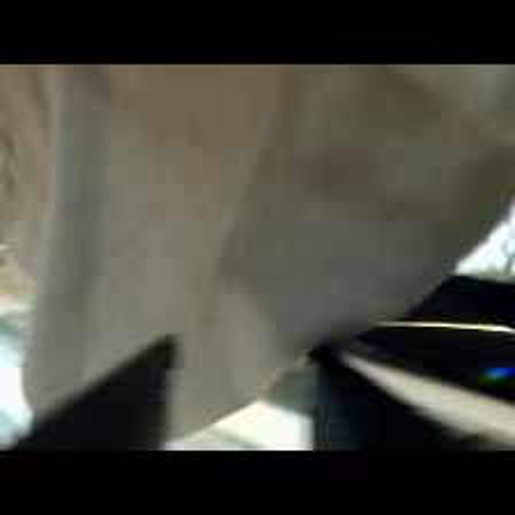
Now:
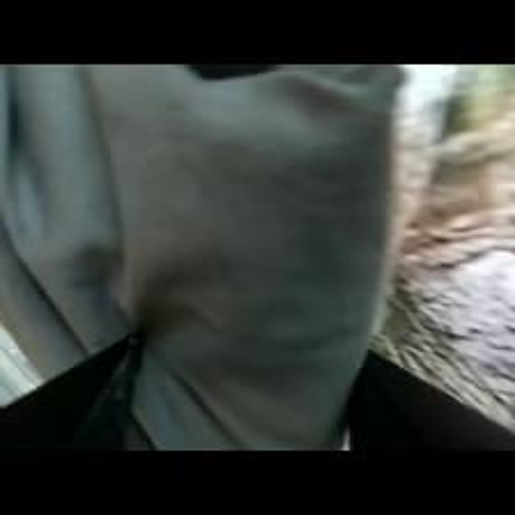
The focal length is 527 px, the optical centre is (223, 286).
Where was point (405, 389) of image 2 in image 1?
on the gripper
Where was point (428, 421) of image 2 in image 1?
on the gripper
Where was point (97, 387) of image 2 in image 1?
on the gripper
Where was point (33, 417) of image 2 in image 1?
on the gripper
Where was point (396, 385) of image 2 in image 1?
on the gripper
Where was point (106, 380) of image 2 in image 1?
on the gripper
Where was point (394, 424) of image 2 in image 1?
on the gripper
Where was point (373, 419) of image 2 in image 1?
on the gripper
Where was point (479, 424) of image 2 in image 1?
on the gripper
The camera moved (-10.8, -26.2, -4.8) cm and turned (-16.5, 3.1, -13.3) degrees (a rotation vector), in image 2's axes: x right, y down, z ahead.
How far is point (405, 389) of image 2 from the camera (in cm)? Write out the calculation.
Match in image 1: it moves with the camera, so can't triangulate
Depth: about 12.6 cm
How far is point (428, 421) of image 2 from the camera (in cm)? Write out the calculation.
Match in image 1: it moves with the camera, so can't triangulate
Depth: about 11.1 cm
